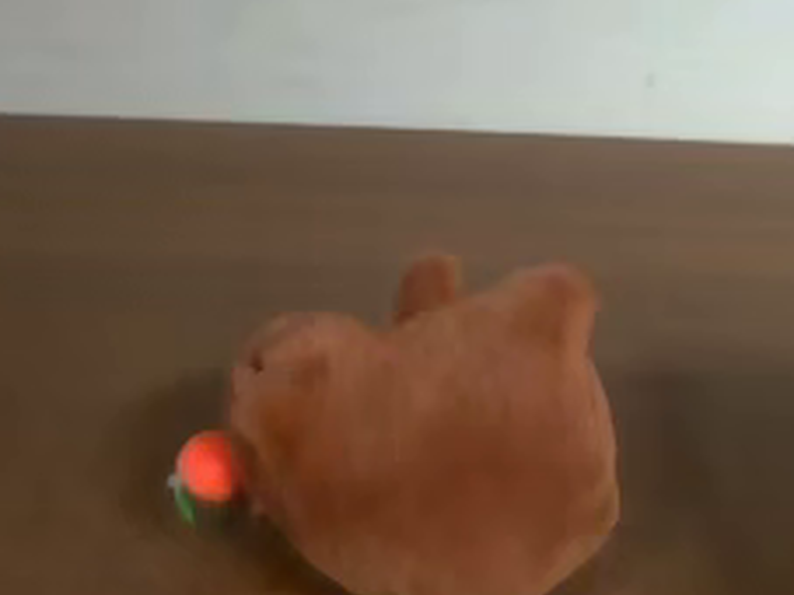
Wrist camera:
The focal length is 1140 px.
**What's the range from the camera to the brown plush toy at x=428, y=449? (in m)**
0.297 meters

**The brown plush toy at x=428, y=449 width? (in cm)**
11.1 centimeters

